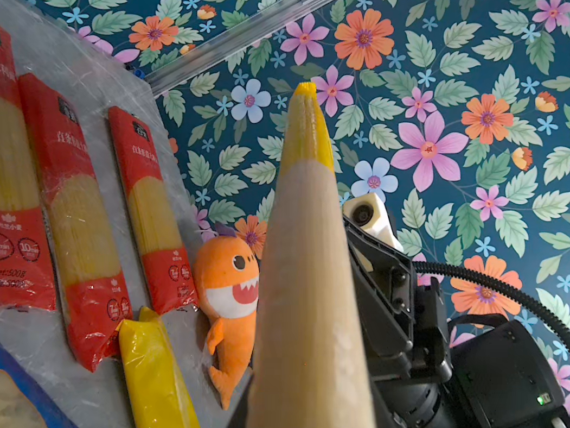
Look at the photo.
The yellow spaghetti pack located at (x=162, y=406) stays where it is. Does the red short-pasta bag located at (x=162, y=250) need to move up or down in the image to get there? Down.
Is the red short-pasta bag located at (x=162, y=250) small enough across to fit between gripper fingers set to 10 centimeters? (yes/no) Yes.
